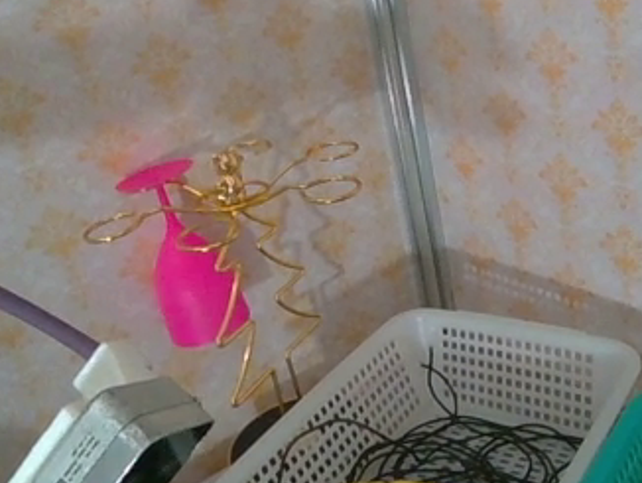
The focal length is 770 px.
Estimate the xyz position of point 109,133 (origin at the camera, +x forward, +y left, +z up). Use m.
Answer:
(0.746, 0.198, 0.102)

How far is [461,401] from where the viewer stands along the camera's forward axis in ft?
2.608

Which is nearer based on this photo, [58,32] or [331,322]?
[58,32]

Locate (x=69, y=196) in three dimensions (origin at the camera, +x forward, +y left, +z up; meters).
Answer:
(0.741, 0.233, 0.042)

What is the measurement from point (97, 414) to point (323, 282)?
689 mm

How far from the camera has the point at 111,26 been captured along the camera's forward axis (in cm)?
72.4

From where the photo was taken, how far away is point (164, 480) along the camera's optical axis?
0.855 ft

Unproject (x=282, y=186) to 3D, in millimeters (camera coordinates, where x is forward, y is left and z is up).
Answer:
(858, 41, 61)

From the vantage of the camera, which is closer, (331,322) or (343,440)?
(343,440)

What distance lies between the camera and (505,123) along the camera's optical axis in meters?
0.789

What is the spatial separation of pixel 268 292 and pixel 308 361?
110 millimetres

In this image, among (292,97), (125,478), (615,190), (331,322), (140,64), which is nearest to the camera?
(125,478)

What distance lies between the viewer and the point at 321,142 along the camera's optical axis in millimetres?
872

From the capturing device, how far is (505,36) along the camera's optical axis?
2.431ft

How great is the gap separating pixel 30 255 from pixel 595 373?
533 mm

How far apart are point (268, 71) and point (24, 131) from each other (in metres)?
0.249

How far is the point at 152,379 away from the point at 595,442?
0.426m

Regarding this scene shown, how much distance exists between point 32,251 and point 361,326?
1.319ft

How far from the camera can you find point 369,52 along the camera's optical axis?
0.877 metres

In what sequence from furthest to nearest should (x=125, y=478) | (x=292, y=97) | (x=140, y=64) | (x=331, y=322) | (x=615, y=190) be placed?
(x=331, y=322), (x=292, y=97), (x=140, y=64), (x=615, y=190), (x=125, y=478)

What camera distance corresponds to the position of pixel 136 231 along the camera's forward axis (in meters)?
0.784

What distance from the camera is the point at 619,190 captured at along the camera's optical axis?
69.5cm
